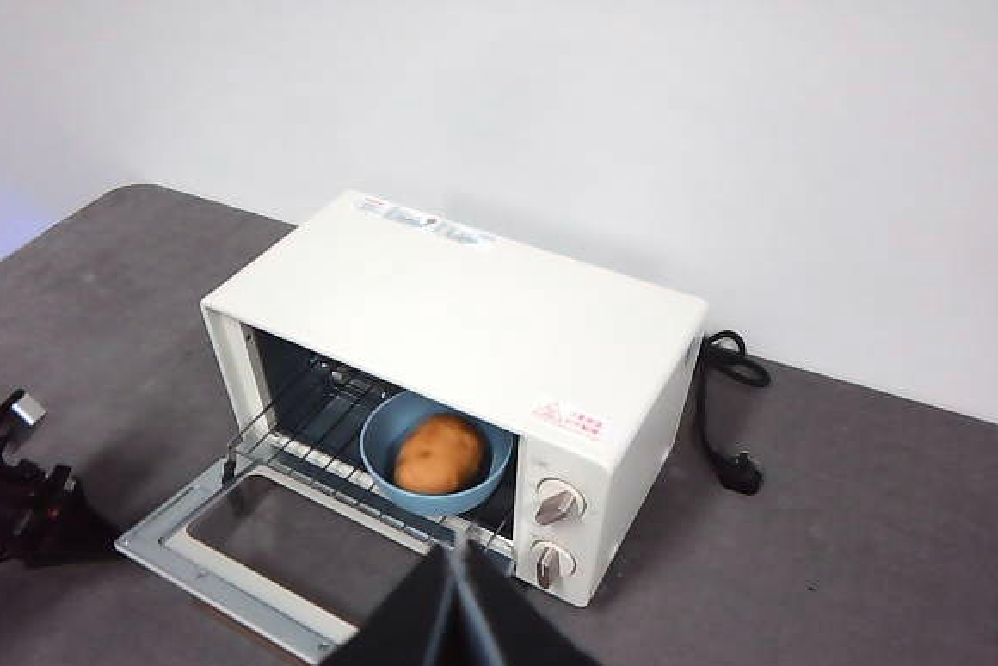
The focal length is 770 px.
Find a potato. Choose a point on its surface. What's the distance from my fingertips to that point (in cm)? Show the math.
Where the fingertips would meet: at (460, 560), depth ~ 13.4 cm
Potato: at (439, 451), depth ~ 59.2 cm
Ahead = object depth - fingertip depth = 59.2 - 13.4 = 45.8 cm
Right of the fingertips ~ -1.6 cm
Down from the fingertips ~ 0.6 cm
Total distance = sqrt(ahead**2 + right**2 + down**2) = sqrt(45.8**2 + (-1.6)**2 + 0.6**2) = 45.8 cm
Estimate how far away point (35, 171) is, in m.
1.23
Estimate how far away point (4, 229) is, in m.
1.35
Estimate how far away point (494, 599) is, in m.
0.11
